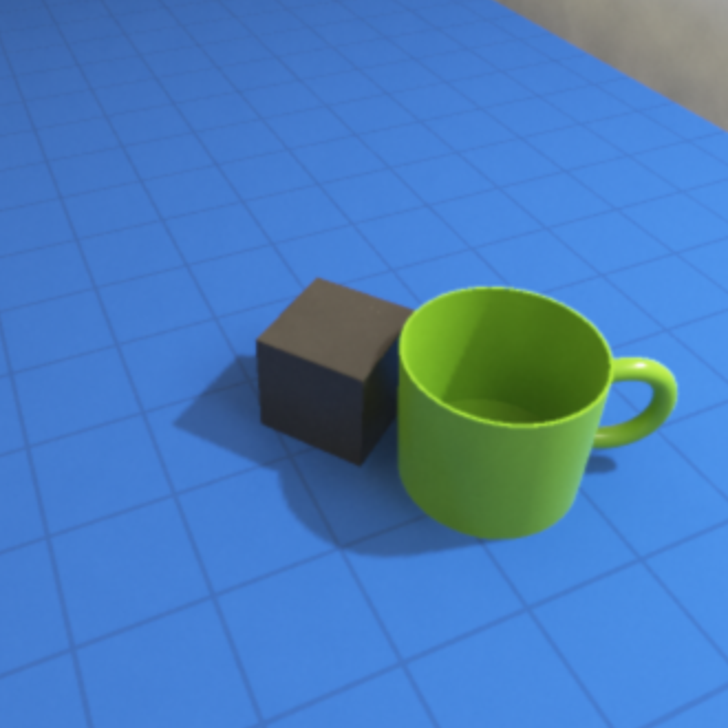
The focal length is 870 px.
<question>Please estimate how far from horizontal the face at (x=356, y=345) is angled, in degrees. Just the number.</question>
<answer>0</answer>
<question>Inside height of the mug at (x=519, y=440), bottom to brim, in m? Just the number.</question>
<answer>0.07</answer>
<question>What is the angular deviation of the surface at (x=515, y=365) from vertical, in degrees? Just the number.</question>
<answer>2</answer>
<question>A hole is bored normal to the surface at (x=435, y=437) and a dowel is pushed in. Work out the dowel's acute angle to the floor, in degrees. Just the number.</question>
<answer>2</answer>
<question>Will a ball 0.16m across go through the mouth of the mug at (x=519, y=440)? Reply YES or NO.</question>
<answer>NO</answer>
